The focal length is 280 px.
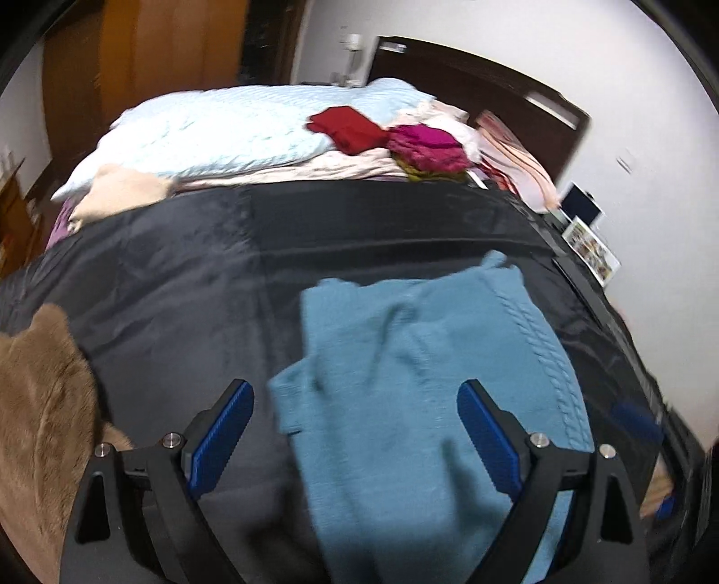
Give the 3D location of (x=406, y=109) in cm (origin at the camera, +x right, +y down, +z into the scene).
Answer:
(28.0, -105.3, 118.4)

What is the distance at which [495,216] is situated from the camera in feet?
1.47

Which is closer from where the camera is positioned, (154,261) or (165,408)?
(165,408)

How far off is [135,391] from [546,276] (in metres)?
0.56

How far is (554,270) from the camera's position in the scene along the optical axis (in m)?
0.40

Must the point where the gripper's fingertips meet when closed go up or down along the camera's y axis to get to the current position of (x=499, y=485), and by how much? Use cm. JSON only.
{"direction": "down", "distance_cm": 2.0}

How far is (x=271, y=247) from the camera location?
11.23 inches

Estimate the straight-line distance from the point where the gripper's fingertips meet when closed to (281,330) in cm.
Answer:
11.8

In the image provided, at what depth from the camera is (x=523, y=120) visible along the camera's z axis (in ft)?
3.32

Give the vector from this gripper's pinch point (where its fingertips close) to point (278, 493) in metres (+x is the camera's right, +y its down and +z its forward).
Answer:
(-0.052, 0.096, 0.023)

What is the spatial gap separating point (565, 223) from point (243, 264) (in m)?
1.36

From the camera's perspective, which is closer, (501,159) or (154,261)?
(154,261)

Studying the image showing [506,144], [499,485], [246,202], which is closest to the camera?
[499,485]

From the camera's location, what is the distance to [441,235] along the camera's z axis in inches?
14.28

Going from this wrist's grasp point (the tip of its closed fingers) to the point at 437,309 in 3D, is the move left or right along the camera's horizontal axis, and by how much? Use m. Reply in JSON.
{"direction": "right", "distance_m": 0.068}

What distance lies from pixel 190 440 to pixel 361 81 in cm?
274.4

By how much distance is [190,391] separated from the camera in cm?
18.2

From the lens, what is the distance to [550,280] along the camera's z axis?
0.38 m

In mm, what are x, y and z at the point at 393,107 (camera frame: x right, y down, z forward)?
(209, -1045, 1168)

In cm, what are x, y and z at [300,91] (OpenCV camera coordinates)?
(-31.2, -126.0, 123.9)

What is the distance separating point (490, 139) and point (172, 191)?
1.47 meters

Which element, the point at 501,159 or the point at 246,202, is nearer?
the point at 246,202

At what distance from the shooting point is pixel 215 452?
6.8 cm

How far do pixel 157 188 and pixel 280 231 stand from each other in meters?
0.43

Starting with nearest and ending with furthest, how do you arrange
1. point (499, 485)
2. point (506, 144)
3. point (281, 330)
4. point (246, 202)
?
point (499, 485)
point (281, 330)
point (246, 202)
point (506, 144)

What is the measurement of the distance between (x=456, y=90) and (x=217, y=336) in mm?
1886

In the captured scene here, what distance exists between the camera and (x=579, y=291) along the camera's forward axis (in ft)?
1.25
